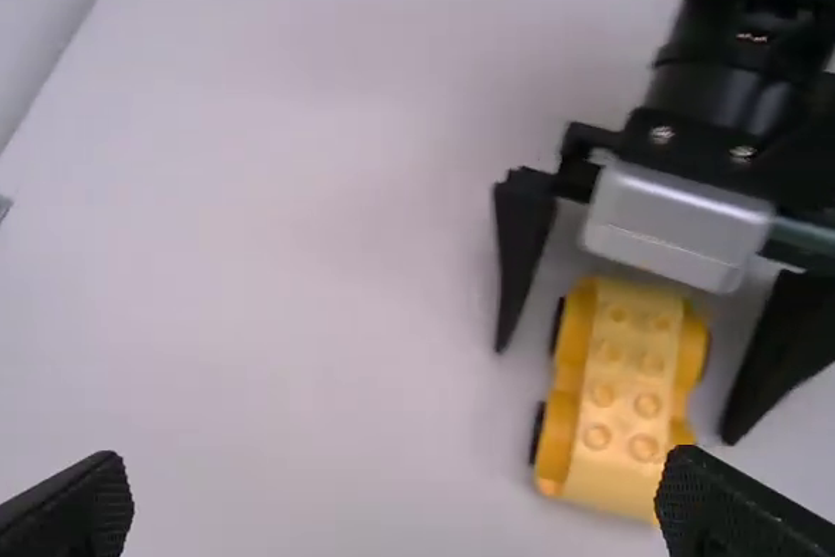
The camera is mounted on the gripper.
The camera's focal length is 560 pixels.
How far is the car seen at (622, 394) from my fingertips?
14.2 centimetres
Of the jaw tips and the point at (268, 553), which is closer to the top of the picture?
the jaw tips
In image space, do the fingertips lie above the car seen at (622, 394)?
no
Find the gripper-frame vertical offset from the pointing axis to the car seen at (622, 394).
down by 5.7 centimetres
